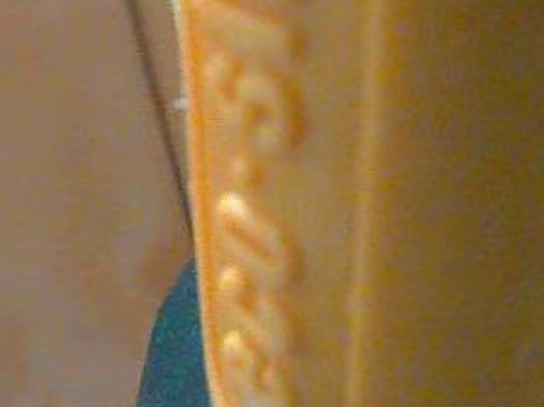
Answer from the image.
> i need the depth for the spot at pixel (122, 42)
(A) 18.1 cm
(B) 63.3 cm
(C) 118.3 cm
(D) 33.8 cm
B
> Not the pixel distance, the real one: how far is the spot at pixel (246, 338) from the orange-topped broom handle at (466, 97)?
(A) 1.6 cm
(B) 3.2 cm
B
> Quick one: depth of the orange-topped broom handle at (466, 97)?
(A) 3.0 cm
(B) 4.8 cm
B
> Pick the farther one: the spot at pixel (46, 53) or the spot at pixel (277, 349).
(A) the spot at pixel (277, 349)
(B) the spot at pixel (46, 53)
B
> how far away is the spot at pixel (142, 86) from the camera in this shot
(A) 129.0 cm
(B) 66.0 cm
(C) 17.3 cm
(D) 33.8 cm
B
> Which is nearer in depth, the spot at pixel (37, 37) or the spot at pixel (248, 257)?
(A) the spot at pixel (248, 257)
(B) the spot at pixel (37, 37)
A
> How far into the scene is the spot at pixel (246, 338), counting from the camera?
(A) 13.1 cm
(B) 3.6 cm
(C) 6.8 cm
C
